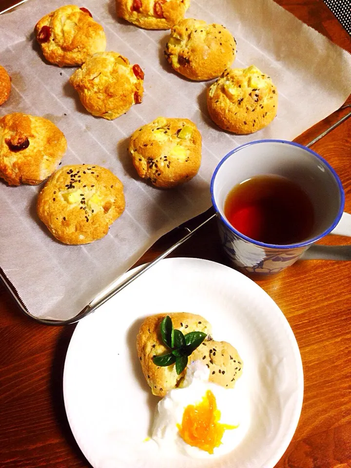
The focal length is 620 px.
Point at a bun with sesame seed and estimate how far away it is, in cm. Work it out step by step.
Position in the image: (204, 354)
Endpoints: (136, 344), (242, 364)
Size in the image = √((242 − 136)² + (364 − 344)²) = 108 px
Actual size ≈ 7.2 cm
Distance from the camera = focal length × actual size / size in the image = 620 × 7.2 / 108 = 41.3 cm
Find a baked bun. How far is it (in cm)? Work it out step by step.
Position in the image: (80, 203)
Endpoints: (43, 222), (121, 183)
Size in the image = √((121 − 43)² + (222 − 183)²) = 87 px
Actual size ≈ 6.6 cm
Distance from the camera = focal length × actual size / size in the image = 620 × 6.6 / 87 = 47.0 cm
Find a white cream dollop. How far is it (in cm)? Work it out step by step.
Position in the image: (195, 396)
Endpoints: (153, 426), (246, 399)
Size in the image = √((246 − 153)² + (426 − 399)²) = 97 px
Actual size ≈ 6.4 cm
Distance from the camera = focal length × actual size / size in the image = 620 × 6.4 / 97 = 40.9 cm
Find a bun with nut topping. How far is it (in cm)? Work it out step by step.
Position in the image: (108, 84)
Endpoints: (69, 78), (143, 91)
Size in the image = √((143 − 69)² + (91 − 78)²) = 75 px
Actual size ≈ 6.2 cm
Distance from the camera = focal length × actual size / size in the image = 620 × 6.2 / 75 = 51.3 cm
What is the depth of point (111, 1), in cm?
57.3
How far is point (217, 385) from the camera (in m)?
0.41
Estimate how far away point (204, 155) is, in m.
0.51
